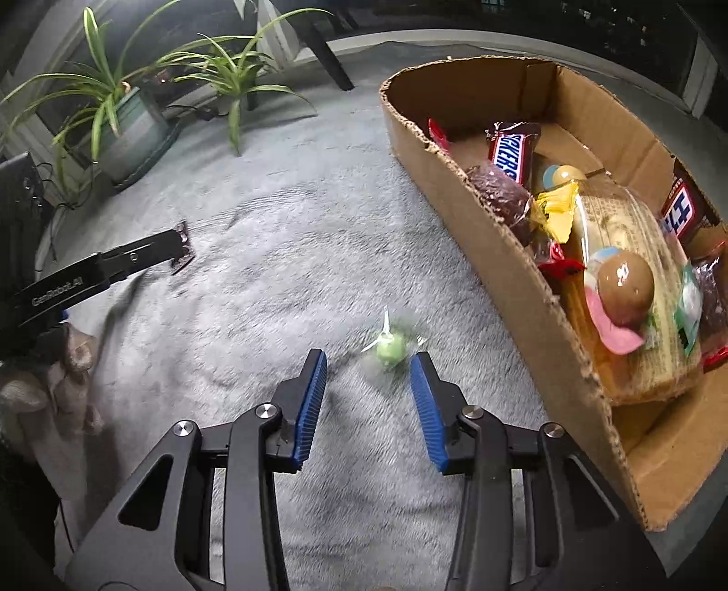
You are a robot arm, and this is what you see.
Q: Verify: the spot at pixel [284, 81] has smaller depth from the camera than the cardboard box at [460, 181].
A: nope
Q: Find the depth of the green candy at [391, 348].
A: Roughly 12.2cm.
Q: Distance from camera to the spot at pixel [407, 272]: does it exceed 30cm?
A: nope
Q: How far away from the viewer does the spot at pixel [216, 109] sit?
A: It's about 29.8cm away.
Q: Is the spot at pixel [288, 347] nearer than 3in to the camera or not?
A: nope
